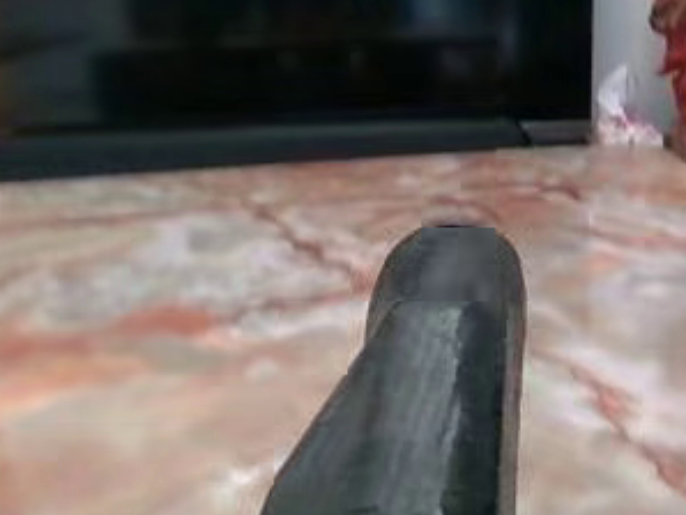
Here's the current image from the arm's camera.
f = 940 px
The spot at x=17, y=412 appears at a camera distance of 459 mm.
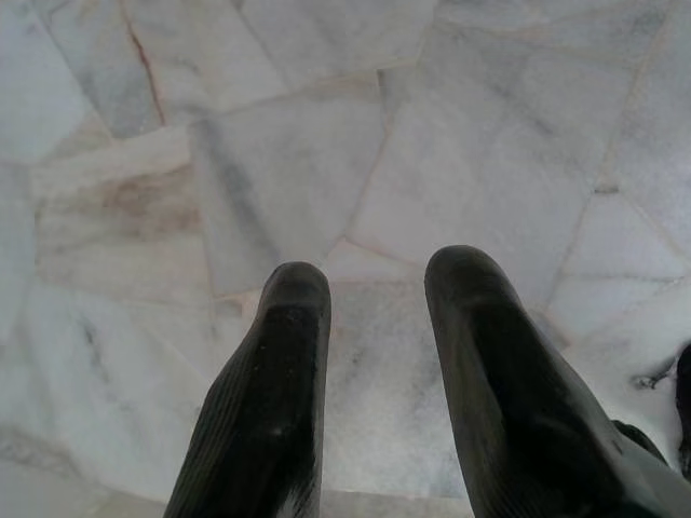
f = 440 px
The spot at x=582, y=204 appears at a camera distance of 618 mm.
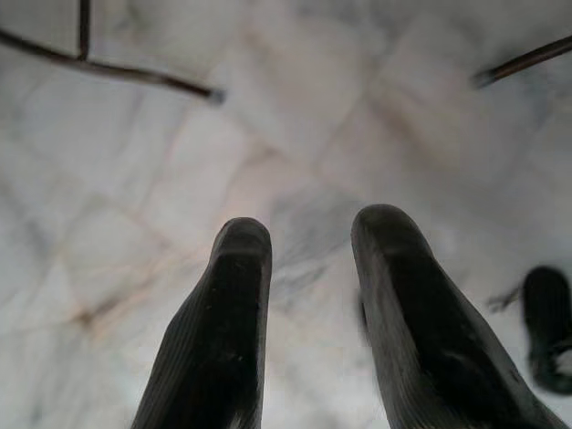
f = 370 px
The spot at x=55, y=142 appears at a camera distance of 809 mm.
